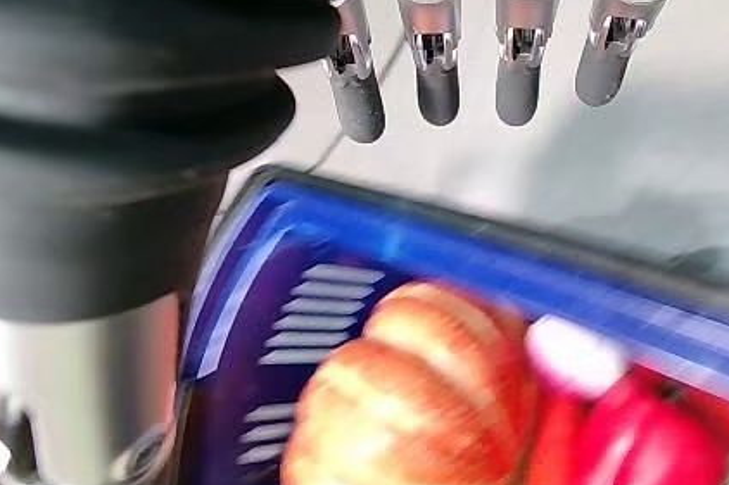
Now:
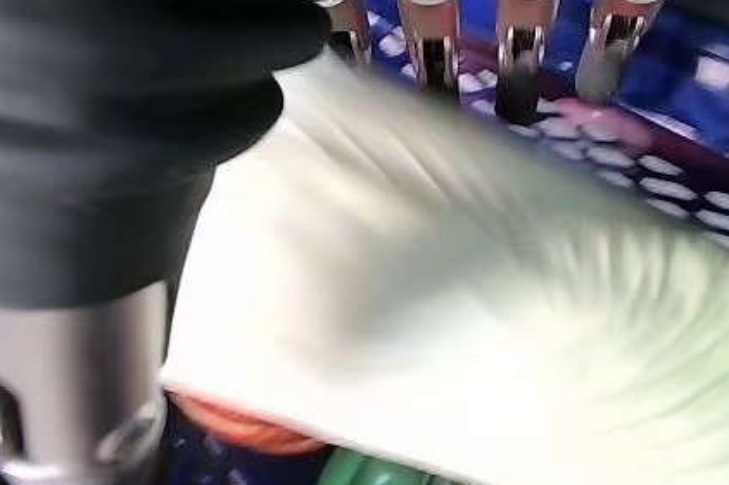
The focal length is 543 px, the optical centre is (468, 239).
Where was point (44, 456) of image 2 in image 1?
on the gripper
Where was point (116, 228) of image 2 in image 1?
on the gripper
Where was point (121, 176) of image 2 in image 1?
on the gripper
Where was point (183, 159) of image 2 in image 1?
on the gripper
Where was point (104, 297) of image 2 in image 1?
on the gripper
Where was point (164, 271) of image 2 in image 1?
on the gripper
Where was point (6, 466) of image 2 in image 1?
on the gripper
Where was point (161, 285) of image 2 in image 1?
on the gripper
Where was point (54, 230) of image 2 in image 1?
on the gripper
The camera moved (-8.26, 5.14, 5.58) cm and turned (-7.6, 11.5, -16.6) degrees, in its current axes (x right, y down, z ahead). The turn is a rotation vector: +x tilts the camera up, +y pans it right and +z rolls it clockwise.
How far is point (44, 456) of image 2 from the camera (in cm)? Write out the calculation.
Same point in image 1: it moves with the camera, so can't triangulate
Estimated depth: about 5.8 cm
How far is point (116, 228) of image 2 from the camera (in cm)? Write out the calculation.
Same point in image 1: it moves with the camera, so can't triangulate
Estimated depth: about 5.2 cm
